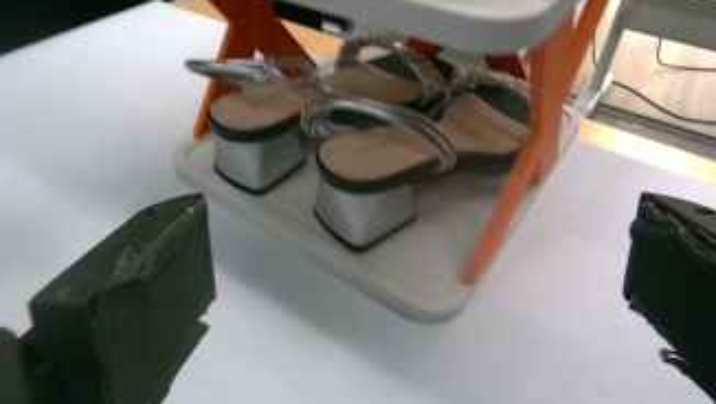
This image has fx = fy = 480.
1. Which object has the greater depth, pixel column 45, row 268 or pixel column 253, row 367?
Pixel column 45, row 268, it's more distant.
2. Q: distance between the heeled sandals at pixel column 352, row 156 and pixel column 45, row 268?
That's roughly 7.8 in.
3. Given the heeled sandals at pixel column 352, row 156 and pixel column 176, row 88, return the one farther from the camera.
That's pixel column 176, row 88.
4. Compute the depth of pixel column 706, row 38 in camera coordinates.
54.0 in or so.
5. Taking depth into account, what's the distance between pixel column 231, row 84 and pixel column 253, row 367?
Approximately 8.5 in.
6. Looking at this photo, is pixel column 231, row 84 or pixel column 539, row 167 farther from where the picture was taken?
Pixel column 231, row 84 is further.
